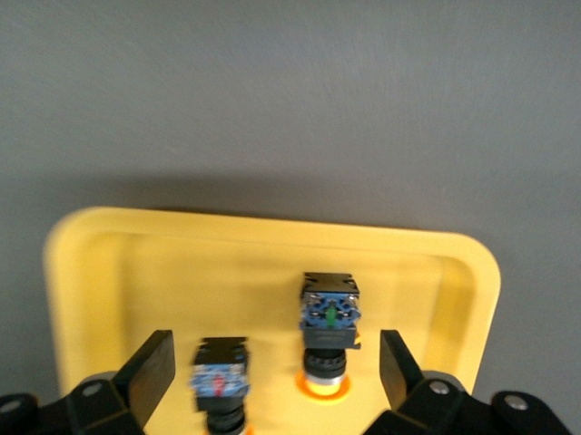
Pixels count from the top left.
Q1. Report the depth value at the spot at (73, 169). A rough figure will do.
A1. 21 centimetres.

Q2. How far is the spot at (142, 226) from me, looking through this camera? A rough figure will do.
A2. 19 centimetres.

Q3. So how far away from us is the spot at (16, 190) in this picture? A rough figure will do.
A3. 22 centimetres.

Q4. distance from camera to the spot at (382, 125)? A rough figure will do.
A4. 21 centimetres.

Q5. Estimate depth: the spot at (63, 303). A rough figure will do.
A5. 20 centimetres.

